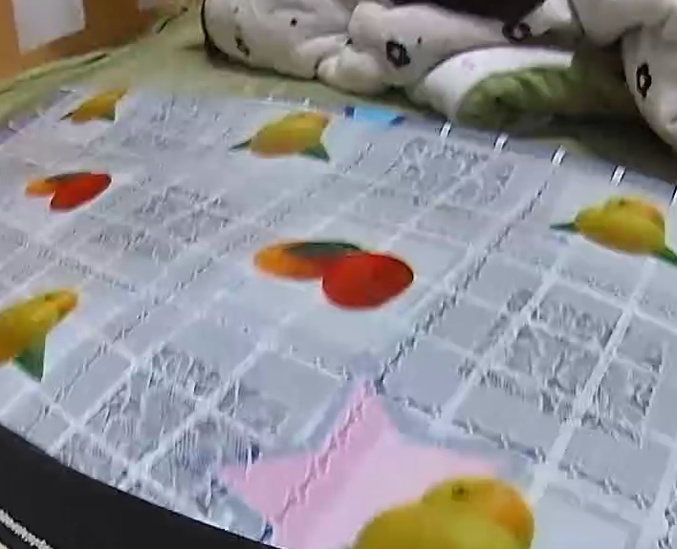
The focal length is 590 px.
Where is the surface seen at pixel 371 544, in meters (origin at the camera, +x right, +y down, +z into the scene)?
(0.010, 0.086, 0.175)

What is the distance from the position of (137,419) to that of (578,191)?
0.953 ft

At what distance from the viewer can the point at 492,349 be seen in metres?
0.24

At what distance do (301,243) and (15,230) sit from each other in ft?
0.71

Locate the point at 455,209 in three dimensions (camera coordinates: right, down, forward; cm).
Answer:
(6.8, -4.0, 34.4)

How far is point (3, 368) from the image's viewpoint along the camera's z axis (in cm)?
26.2

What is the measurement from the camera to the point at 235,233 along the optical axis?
33.8 cm

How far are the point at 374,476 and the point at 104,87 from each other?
1.838 feet

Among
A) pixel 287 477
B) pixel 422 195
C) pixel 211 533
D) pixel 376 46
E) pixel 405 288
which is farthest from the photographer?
pixel 376 46

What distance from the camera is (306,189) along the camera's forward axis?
37.6 centimetres

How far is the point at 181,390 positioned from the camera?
0.24 m

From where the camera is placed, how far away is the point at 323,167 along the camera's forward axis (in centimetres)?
40.3

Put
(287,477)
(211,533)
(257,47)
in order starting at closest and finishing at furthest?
1. (211,533)
2. (287,477)
3. (257,47)

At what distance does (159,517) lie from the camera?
17.0 centimetres

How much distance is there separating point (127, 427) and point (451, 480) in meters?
0.13

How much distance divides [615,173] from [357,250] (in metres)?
0.20

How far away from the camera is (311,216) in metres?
0.35

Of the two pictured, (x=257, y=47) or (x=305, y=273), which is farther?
(x=257, y=47)

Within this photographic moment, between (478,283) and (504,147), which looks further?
(504,147)

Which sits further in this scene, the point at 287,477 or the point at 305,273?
the point at 305,273

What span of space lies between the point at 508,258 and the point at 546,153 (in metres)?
0.14

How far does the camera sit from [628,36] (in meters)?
0.38

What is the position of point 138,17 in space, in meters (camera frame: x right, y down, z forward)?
(-0.363, -0.483, 0.960)
